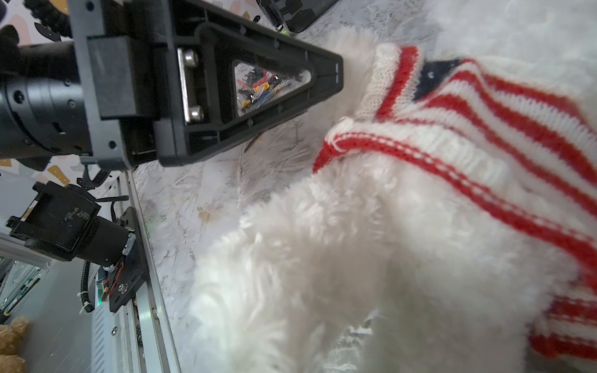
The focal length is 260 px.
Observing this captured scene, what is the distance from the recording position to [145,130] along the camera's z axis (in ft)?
0.350

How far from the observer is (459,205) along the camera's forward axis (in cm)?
11.1

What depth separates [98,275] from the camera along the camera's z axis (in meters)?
0.428

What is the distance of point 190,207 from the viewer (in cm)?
38.5

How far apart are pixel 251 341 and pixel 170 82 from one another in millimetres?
93

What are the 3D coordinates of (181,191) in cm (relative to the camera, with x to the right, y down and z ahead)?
(-19.9, 0.8, 42.5)

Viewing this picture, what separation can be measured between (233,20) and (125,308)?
0.388m

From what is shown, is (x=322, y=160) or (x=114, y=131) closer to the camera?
(x=114, y=131)

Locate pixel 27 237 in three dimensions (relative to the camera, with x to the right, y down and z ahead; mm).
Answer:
(-339, 60, 295)

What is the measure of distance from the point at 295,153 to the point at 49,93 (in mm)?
238

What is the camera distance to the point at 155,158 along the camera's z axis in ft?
0.383

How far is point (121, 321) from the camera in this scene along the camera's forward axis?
0.331 meters

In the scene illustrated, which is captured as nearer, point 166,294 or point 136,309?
point 166,294

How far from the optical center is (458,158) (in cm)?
11.2

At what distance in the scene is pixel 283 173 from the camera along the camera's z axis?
0.314m

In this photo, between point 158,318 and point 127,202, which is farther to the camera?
point 127,202

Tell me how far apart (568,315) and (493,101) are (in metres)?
0.095
